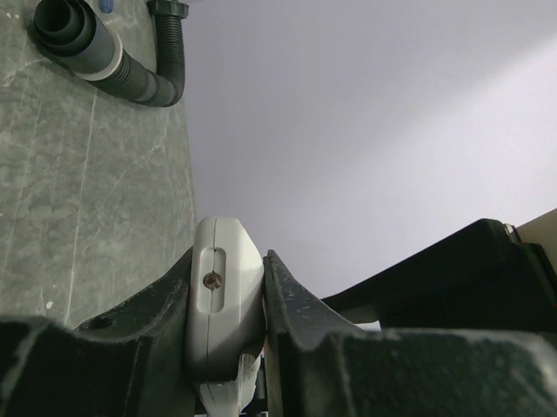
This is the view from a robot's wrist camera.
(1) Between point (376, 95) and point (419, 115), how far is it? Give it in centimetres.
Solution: 10.1 centimetres
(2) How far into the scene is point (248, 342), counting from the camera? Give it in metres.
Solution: 0.098 metres
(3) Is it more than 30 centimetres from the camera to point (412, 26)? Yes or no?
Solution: yes
